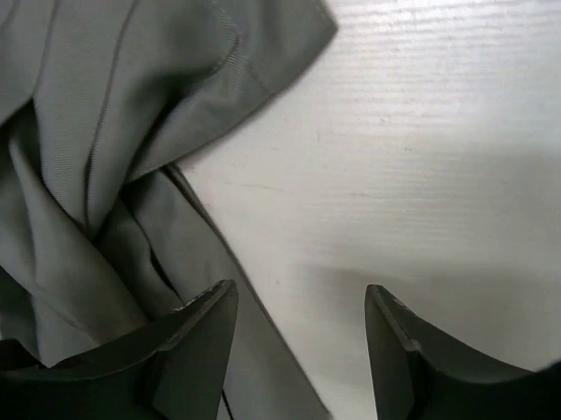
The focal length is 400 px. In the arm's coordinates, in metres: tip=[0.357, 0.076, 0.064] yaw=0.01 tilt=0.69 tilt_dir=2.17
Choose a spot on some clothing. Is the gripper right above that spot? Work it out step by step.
Clothing: pixel (108, 89)
Where the gripper would land: (347, 254)
Error right in the picture ≈ -0.111 m
Error up in the picture ≈ 0.074 m
Picture right, in the arm's axes = (cos(yaw), sin(yaw)) = (cos(0.01), sin(0.01)) = (1.000, 0.010)
Picture up, in the arm's axes = (-sin(yaw), cos(yaw)) = (-0.010, 1.000)
Move = error right · picture right + error up · picture up = -0.111 · (1.000, 0.010) + 0.074 · (-0.010, 1.000) = (-0.112, 0.073) m
Target = tip + move = (0.357, 0.076) + (-0.112, 0.073) = (0.245, 0.149) m
Distance to move = √((-0.112)² + 0.073²) = 0.134 m
Lined up (within 0.02 m)? 0.134 ≥ 0.02, so no
